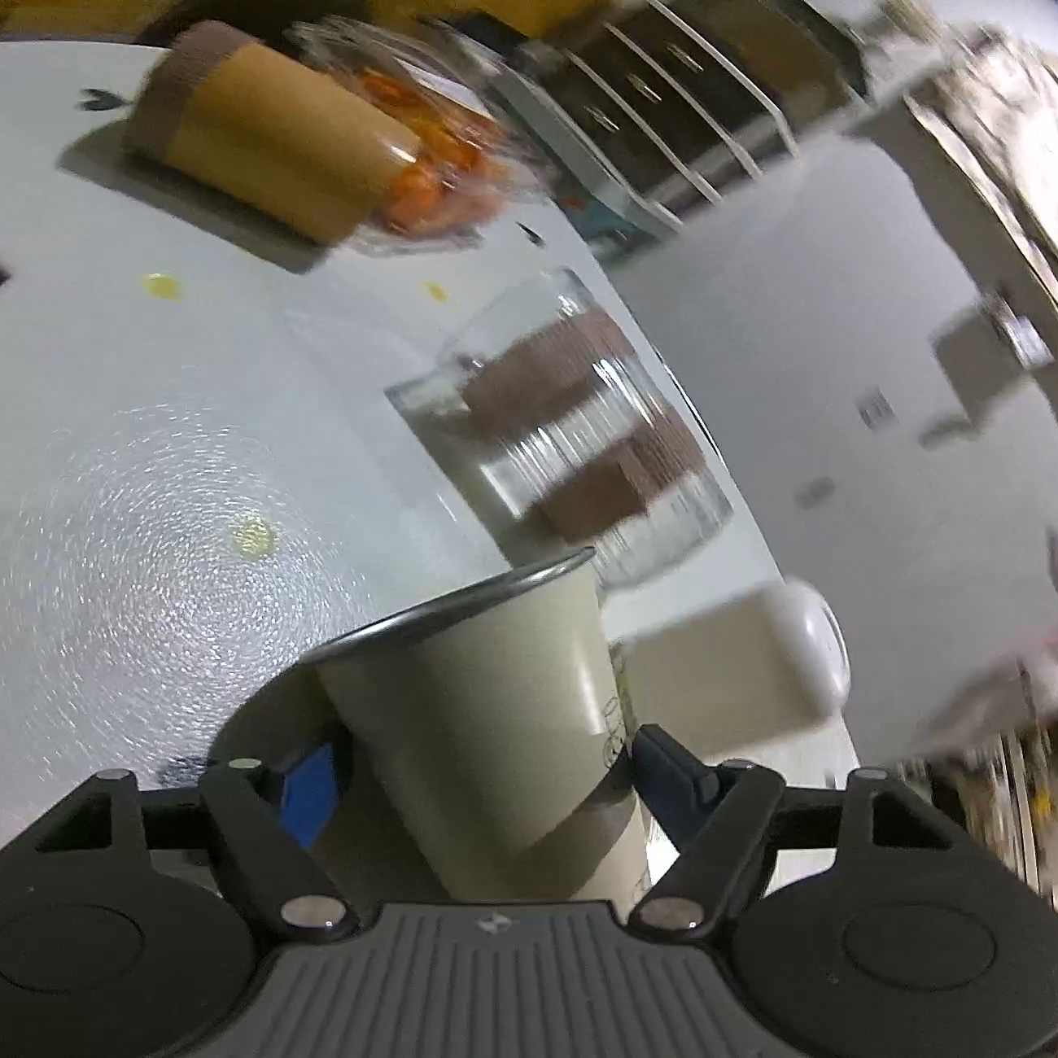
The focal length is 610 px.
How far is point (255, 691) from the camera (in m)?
0.163
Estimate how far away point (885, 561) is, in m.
0.911
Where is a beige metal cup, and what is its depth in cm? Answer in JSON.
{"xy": [483, 703], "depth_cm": 12.1}
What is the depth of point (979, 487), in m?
0.765
